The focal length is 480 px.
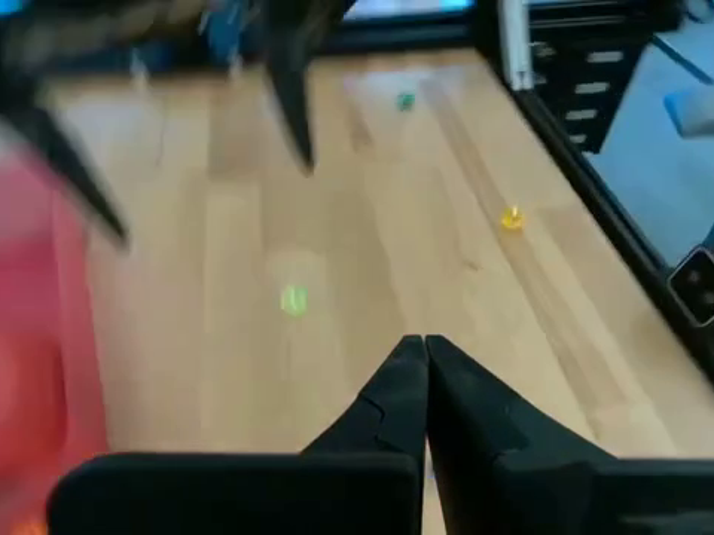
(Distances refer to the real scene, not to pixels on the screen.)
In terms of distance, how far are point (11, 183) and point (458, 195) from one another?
385 mm

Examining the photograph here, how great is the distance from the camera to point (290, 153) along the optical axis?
1.498 feet

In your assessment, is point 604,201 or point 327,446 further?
point 604,201

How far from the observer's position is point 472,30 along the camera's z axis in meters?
0.615

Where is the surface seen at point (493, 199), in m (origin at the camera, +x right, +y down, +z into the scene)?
(0.120, -0.060, 0.422)

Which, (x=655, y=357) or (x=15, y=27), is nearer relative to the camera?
(x=15, y=27)

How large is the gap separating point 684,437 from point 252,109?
464 mm

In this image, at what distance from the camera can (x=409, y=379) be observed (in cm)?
8.0

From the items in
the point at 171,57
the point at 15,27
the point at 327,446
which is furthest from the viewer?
the point at 171,57

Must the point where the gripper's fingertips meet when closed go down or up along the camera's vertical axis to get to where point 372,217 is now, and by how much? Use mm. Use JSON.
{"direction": "up", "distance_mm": 62}

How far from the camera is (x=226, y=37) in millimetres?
563

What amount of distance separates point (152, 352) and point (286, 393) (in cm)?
9.4

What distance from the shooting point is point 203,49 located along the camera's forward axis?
0.564 metres

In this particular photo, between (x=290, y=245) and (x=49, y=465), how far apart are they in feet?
0.677

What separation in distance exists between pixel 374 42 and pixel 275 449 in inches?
19.73

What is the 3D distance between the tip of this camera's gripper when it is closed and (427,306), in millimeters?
240

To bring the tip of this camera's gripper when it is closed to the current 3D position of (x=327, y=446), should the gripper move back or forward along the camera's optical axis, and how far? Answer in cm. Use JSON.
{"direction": "back", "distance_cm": 4.9}

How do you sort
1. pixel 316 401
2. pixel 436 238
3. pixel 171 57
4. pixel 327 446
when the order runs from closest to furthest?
pixel 327 446, pixel 316 401, pixel 436 238, pixel 171 57

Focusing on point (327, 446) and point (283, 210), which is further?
point (283, 210)

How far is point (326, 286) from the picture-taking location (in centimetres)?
35.6

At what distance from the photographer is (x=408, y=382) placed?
8.0cm

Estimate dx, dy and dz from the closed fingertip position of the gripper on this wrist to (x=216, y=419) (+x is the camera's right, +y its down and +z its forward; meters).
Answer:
(-0.097, 0.071, 0.179)

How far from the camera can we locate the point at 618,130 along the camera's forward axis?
1.647 ft

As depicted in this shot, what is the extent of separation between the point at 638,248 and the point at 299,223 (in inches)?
10.89

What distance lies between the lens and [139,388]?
30.0 centimetres

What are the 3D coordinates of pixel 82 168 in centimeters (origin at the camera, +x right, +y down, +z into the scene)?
(-10.2, -3.7, 18.2)

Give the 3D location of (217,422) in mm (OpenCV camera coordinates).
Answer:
(-82, 92, 287)
